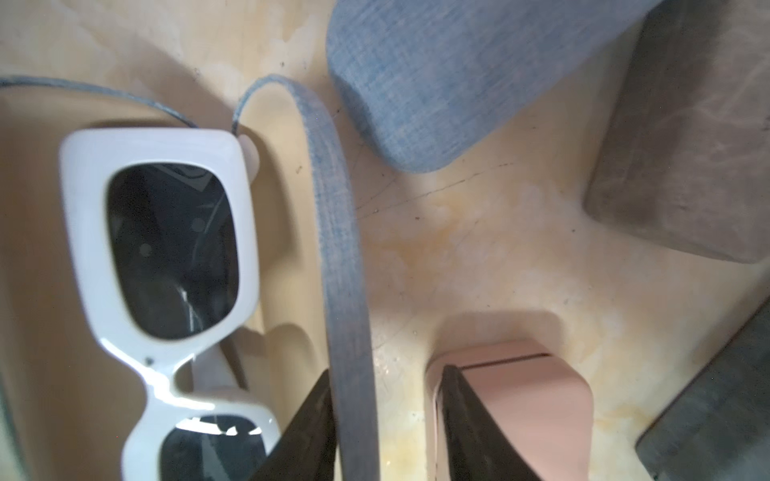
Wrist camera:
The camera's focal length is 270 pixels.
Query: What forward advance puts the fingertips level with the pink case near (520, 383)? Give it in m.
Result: around 0.014 metres
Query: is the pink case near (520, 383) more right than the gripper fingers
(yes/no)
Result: yes
